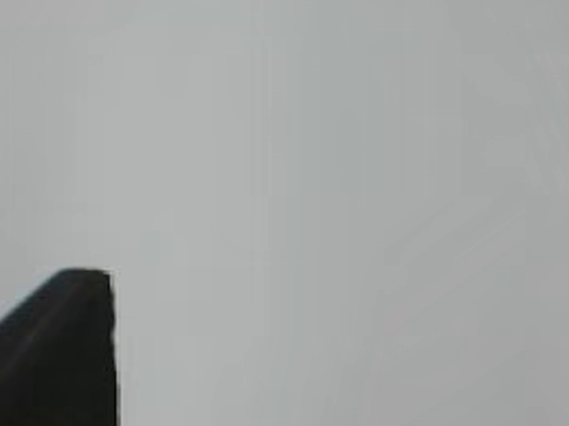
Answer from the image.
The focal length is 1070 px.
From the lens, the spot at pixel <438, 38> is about 442 mm away.
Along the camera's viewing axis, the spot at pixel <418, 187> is 405 mm out.
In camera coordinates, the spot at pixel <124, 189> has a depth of 423 mm.
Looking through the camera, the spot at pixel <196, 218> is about 412 mm away.
